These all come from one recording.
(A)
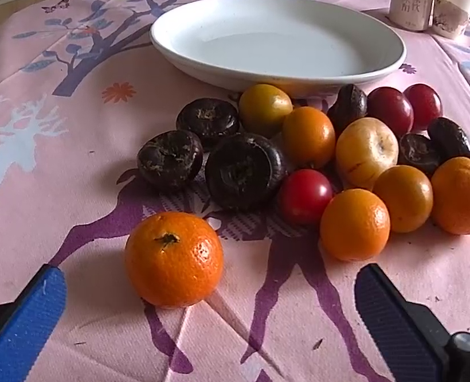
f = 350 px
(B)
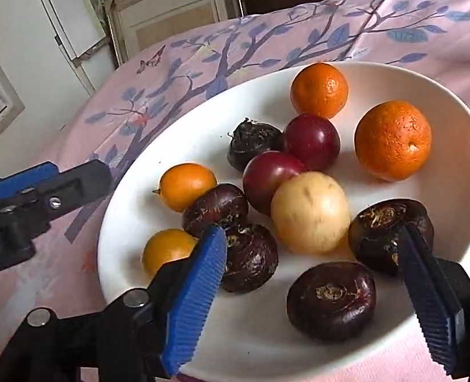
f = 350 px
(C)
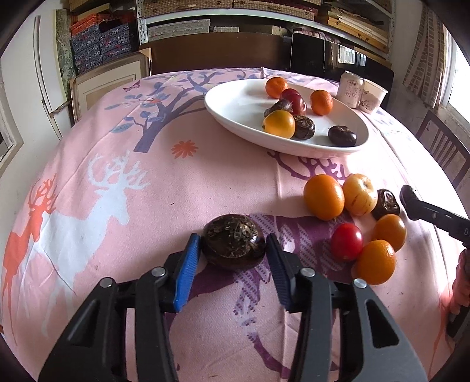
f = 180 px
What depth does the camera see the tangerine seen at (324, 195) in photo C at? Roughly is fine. 13 cm
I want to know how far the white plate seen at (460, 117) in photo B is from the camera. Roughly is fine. 18 cm
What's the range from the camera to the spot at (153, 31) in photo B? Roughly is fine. 125 cm
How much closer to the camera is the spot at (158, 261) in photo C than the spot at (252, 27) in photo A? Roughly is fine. 26 cm
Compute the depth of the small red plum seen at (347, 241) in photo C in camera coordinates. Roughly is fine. 11 cm
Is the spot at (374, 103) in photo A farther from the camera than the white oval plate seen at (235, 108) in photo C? no
